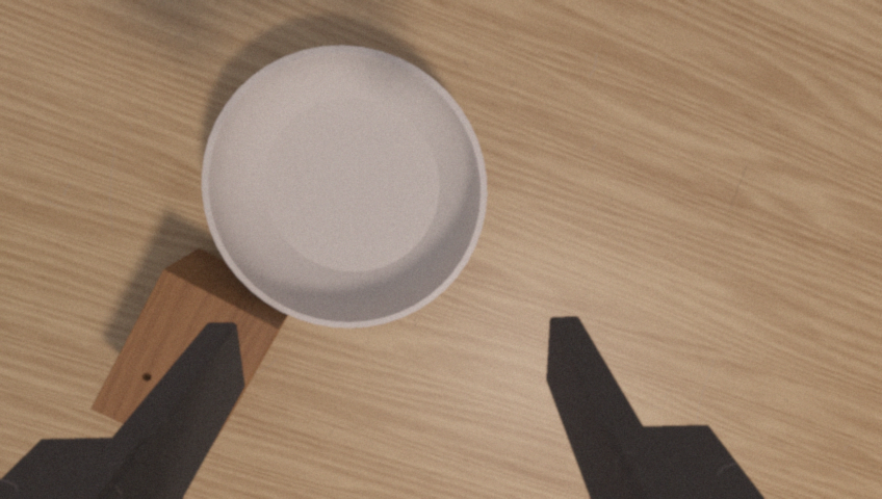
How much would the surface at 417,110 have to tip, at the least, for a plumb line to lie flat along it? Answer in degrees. 52°
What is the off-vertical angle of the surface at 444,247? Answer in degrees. 42°
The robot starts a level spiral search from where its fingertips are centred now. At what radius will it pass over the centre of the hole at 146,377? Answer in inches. 6.1 in
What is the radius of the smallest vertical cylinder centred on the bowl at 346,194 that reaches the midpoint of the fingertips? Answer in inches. 1.5 in
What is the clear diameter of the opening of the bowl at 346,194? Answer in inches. 5.7 in
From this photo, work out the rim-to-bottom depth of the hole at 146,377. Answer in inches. 0.2 in
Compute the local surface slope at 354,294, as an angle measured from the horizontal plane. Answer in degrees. 45°
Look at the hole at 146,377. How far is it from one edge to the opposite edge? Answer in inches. 0.2 in
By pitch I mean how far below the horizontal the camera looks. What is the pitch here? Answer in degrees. 77°
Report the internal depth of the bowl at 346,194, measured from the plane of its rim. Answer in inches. 1.3 in
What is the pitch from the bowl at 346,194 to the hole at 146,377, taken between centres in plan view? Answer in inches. 5.7 in
